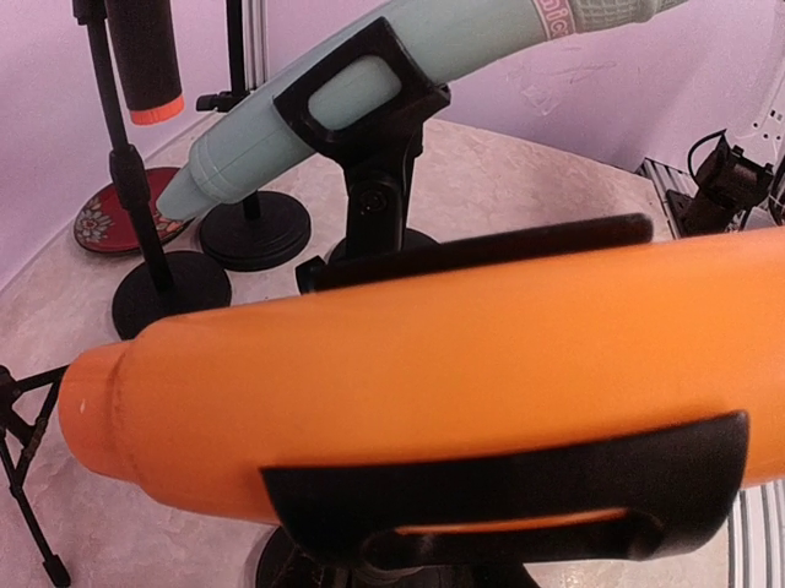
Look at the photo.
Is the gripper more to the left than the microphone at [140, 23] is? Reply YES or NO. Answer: NO.
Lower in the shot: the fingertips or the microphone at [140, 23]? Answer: The fingertips.
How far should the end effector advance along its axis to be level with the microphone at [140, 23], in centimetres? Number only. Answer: 14.2
